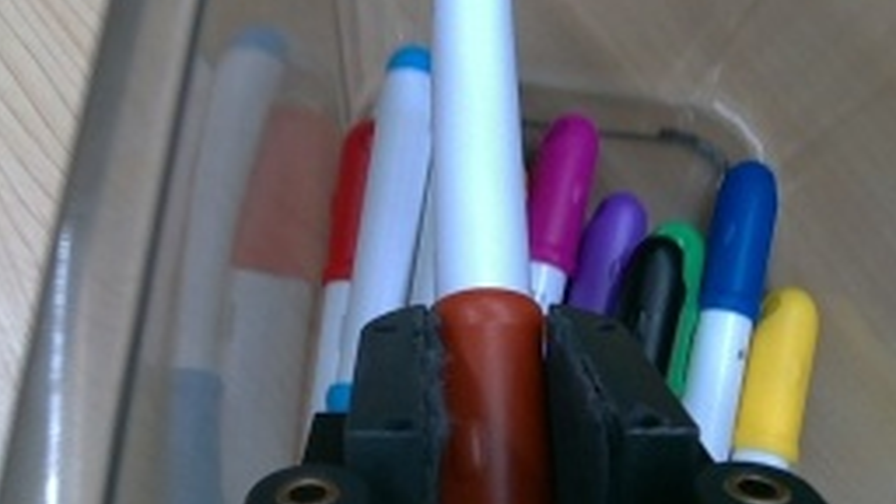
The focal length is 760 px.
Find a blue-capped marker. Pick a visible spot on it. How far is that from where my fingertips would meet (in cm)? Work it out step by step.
Where the fingertips would meet: at (486, 359), depth ~ 11.2 cm
Blue-capped marker: at (743, 218), depth ~ 20.3 cm
Forward = object depth - fingertip depth = 20.3 - 11.2 = 9.1 cm
Right of the fingertips ~ 7.6 cm
Down from the fingertips ~ -3.2 cm
Distance = sqrt(forward**2 + right**2 + down**2) = sqrt(9.1**2 + 7.6**2 + (-3.2)**2) = 12.3 cm
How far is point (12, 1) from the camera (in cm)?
22.0
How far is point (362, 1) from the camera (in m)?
0.227
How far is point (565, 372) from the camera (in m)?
0.088
